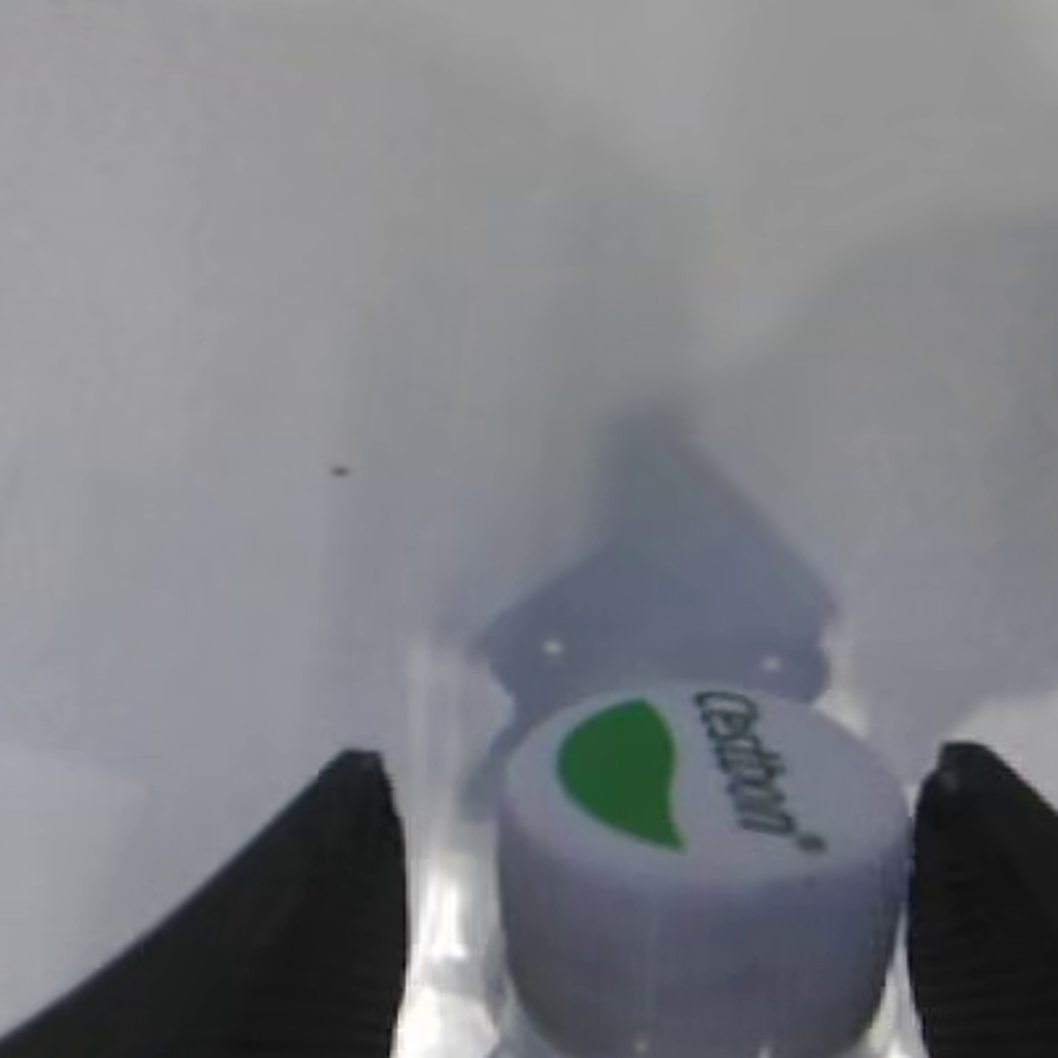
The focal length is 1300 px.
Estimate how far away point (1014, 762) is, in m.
0.136
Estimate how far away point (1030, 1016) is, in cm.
8.8
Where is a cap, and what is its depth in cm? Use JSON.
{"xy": [701, 839], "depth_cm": 9.2}
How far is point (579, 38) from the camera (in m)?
0.110
